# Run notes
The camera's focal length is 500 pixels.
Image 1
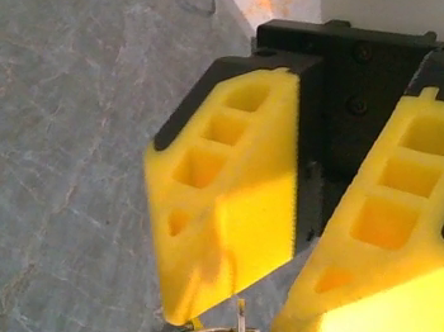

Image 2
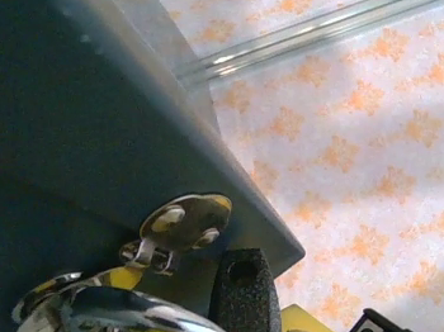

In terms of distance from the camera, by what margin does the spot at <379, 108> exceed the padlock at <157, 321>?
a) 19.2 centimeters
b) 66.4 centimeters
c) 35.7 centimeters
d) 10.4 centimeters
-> b
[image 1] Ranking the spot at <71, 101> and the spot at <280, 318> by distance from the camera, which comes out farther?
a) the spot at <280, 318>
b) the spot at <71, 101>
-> b
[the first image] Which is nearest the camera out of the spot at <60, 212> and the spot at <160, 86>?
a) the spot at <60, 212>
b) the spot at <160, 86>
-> a
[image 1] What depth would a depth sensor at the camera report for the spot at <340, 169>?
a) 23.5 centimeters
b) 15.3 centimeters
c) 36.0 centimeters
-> b
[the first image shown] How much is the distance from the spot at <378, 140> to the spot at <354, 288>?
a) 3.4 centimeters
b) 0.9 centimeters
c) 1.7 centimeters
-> a
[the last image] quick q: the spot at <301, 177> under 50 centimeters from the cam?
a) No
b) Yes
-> a
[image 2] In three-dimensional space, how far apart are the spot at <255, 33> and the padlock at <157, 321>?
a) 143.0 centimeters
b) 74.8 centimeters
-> b
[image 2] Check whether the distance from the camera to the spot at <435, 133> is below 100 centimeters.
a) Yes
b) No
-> a
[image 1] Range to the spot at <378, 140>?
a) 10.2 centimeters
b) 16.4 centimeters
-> a
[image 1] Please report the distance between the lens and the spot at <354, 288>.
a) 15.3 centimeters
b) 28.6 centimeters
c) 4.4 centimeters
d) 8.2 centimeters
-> d
